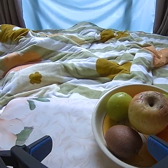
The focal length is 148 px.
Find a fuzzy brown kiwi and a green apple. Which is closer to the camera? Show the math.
Fuzzy brown kiwi: pixel (123, 141), depth ≈ 21.1 cm
Green apple: pixel (117, 106), depth ≈ 25.4 cm
Depths: 21.1 < 25.4
Answer: fuzzy brown kiwi
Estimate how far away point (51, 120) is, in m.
0.289
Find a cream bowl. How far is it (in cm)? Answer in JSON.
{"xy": [97, 111], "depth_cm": 26.7}
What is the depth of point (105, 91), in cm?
56.8
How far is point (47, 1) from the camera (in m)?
1.092
